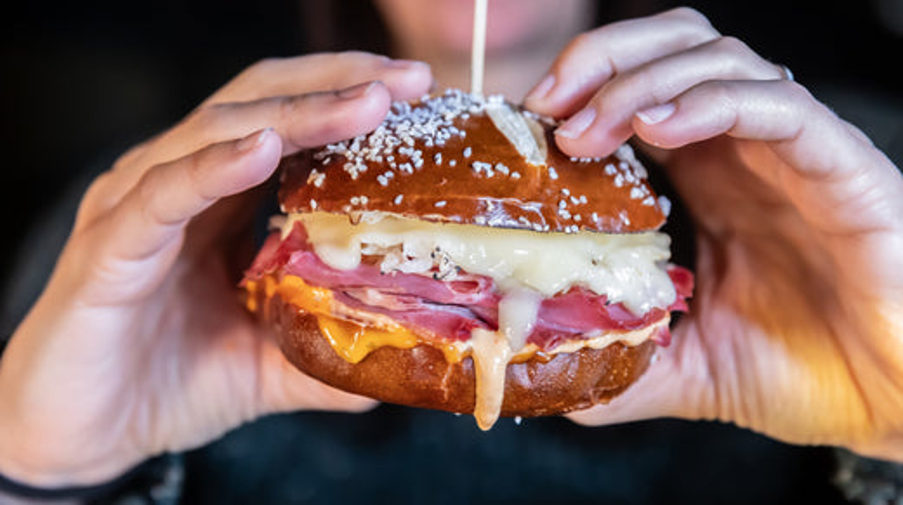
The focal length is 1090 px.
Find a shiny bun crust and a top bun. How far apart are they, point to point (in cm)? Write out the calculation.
Shiny bun crust: at (457, 379), depth ≈ 30.0 cm
Top bun: at (471, 174), depth ≈ 29.3 cm
Gap across the image ≈ 5.6 cm
Depth gap = 30.0 - 29.3 = 0.7 cm
Straight-line distance = √(gap across the image² + depth gap²) = √(5.6² + 0.7²) = 5.6 cm
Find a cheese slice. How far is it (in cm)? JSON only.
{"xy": [474, 349], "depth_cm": 29.9}
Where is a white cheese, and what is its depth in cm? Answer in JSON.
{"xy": [506, 254], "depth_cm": 30.5}
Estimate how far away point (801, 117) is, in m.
0.275
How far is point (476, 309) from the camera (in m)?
0.306
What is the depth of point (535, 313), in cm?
29.9
